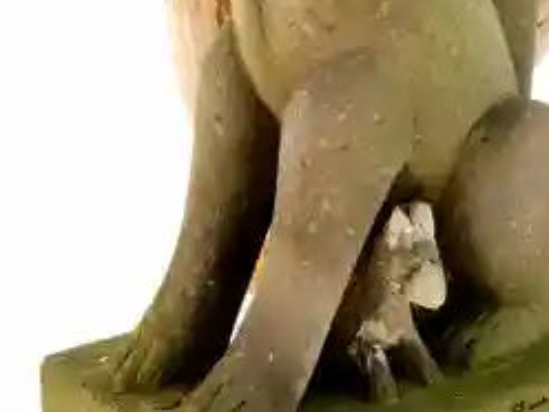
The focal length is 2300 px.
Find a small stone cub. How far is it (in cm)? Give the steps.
Pixel: (392, 302)
Endpoints: (375, 399), (415, 202)
Size in the image = sqrt((415 - 375)^2 + (399 - 202)^2) = 201 px
Actual size: about 18.1 cm
Distance = focal length * actual size / size in the image = 2300 * 18.1 / 201 = 207.1 cm
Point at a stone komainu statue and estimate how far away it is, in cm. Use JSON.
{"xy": [344, 21], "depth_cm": 198.1}
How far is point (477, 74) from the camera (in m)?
2.07
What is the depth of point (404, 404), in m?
2.08
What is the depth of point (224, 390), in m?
2.01
